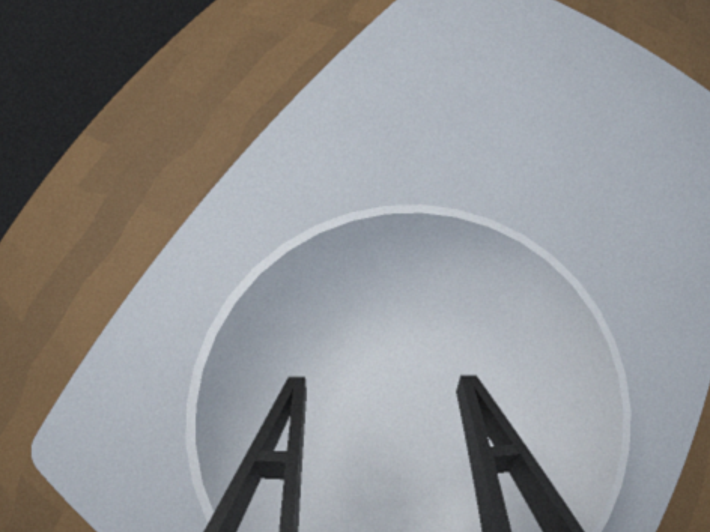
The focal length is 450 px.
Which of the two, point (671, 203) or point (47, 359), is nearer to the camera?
point (47, 359)

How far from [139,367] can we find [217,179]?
88mm

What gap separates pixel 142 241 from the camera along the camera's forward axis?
0.589ft

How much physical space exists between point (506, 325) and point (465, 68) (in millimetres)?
143

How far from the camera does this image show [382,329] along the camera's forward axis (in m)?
0.160

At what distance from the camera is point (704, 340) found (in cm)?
16.0

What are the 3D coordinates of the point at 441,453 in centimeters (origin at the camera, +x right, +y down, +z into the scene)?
(3.0, 6.5, 14.3)

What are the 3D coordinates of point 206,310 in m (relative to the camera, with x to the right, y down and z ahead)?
(-0.058, 0.017, 0.167)

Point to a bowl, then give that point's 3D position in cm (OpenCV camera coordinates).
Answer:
(396,414), at (1.4, 5.1, 14.8)

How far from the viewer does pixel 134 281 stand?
17.2cm

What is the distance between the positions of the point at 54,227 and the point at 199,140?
0.084m

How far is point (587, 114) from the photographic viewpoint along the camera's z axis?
20.7 cm

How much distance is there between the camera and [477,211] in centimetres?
18.3

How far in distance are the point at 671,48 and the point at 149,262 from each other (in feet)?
1.180

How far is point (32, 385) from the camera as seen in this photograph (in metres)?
0.154

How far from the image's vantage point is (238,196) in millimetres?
187
